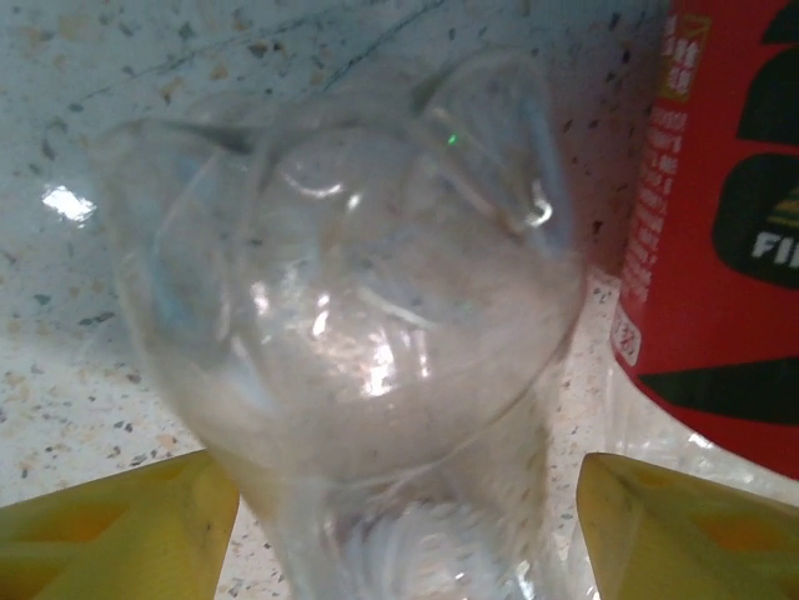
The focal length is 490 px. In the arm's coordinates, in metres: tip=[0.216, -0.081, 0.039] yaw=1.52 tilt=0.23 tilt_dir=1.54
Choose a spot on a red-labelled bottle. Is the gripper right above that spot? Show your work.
Red-labelled bottle: at (724, 214)
Going straight down, the gripper lands at: (384, 403)
Offset right in the image ≈ 0.043 m
Offset up in the image ≈ 0.052 m
Image right, in the arm's axes = (cos(yaw), sin(yaw)) = (cos(1.52), sin(1.52)) = (0.051, 0.999)
Image up, in the arm's axes = (-sin(yaw), cos(yaw)) = (-0.999, 0.051)
Move = offset right · image right + offset up · image up = 0.043 · (0.051, 0.999) + 0.052 · (-0.999, 0.051) = (-0.050, 0.046) m
Target = tip + move = (0.216, -0.081) + (-0.050, 0.046) = (0.166, -0.035) m
Length of the move = √((-0.050)² + 0.046²) = 0.068 m
Lined up (within 0.02 m)? 0.068 ≥ 0.02, so no
